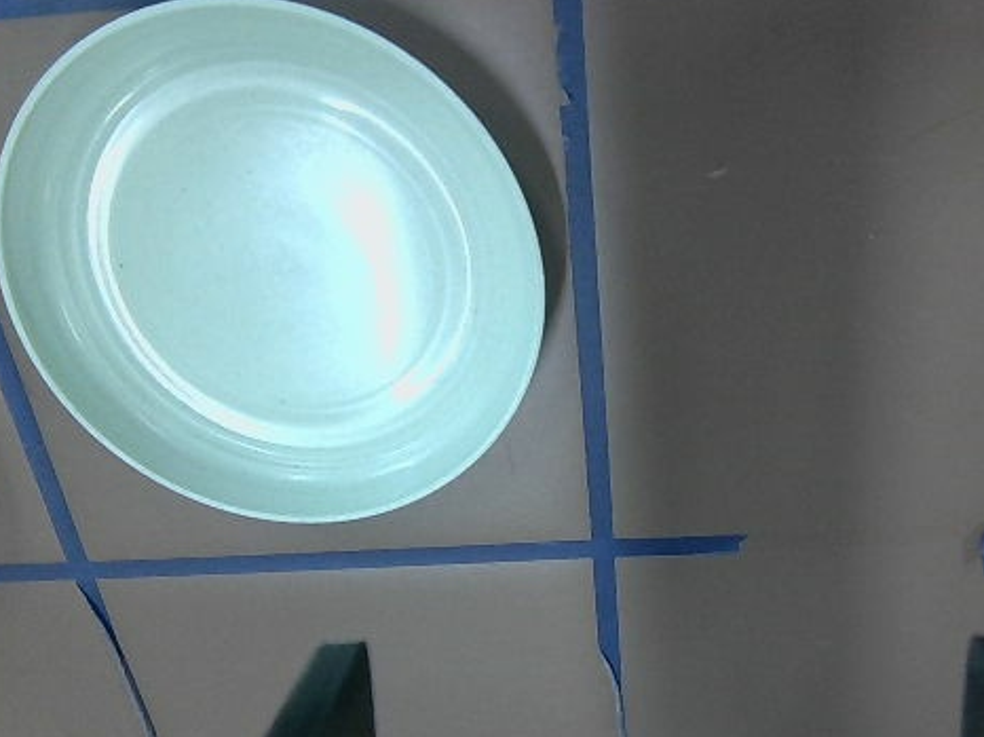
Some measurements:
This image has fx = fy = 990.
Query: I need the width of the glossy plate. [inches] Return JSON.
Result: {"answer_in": 7.6}
